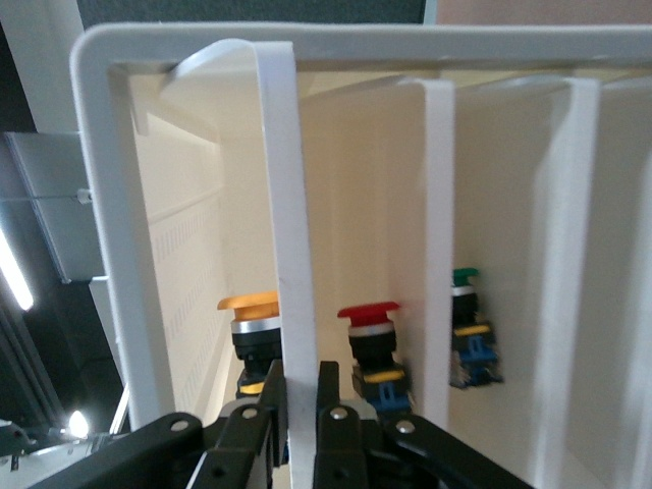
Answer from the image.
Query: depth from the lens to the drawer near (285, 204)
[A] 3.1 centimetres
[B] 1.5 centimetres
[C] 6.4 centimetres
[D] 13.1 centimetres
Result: [D] 13.1 centimetres
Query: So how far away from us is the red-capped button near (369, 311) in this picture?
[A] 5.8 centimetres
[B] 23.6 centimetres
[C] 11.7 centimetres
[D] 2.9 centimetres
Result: [B] 23.6 centimetres
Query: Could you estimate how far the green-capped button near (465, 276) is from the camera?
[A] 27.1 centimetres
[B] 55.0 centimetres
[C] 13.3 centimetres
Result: [A] 27.1 centimetres
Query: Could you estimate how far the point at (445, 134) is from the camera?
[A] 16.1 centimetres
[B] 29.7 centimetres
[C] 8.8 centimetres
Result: [A] 16.1 centimetres
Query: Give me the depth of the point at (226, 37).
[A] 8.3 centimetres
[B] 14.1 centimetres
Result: [B] 14.1 centimetres
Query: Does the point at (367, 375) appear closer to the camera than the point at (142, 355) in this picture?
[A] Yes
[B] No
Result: [B] No
